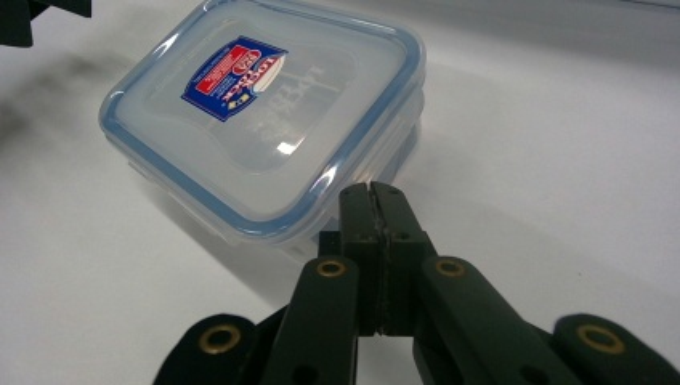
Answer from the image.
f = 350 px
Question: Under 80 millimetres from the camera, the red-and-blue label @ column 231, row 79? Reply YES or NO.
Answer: NO

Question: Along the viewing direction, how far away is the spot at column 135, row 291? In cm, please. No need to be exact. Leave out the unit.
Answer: 17

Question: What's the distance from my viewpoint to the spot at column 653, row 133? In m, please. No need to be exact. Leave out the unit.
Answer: 0.13

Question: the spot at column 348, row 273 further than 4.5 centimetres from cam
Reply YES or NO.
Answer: YES

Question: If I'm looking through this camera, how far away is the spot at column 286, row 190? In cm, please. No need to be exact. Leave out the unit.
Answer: 11

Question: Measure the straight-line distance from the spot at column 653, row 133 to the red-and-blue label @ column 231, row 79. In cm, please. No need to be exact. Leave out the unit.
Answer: 16

